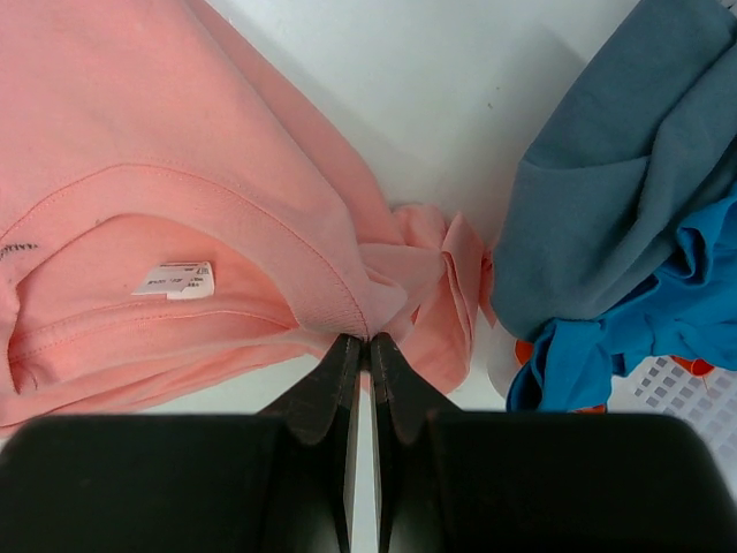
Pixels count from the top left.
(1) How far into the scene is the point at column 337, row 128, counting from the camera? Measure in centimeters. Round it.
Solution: 26 cm
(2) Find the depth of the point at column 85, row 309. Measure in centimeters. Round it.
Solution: 25 cm
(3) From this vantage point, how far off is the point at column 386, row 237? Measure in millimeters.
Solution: 271 mm
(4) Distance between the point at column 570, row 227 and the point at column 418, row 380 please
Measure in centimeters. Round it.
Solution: 11 cm
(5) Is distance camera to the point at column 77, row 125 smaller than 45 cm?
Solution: Yes
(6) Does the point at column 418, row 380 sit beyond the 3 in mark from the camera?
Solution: Yes
